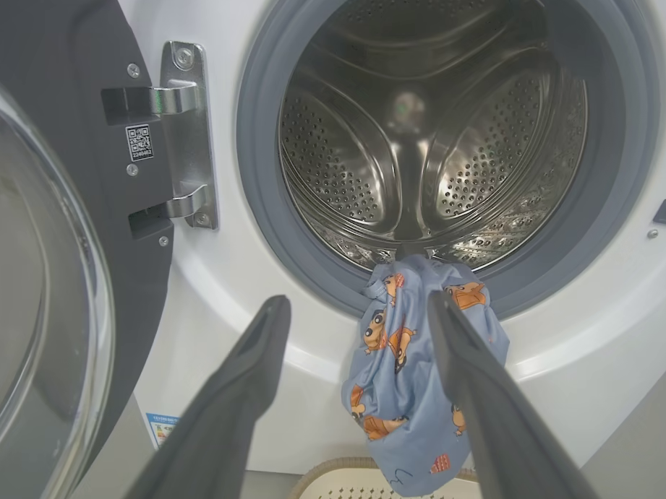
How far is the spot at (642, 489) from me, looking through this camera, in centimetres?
The depth is 49.0 cm.

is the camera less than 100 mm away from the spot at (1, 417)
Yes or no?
no

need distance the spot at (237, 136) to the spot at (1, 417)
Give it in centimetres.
Around 20.7 cm.

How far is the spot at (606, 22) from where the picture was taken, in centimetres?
I'd estimate 19.5 cm.

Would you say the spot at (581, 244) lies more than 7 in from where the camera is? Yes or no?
yes

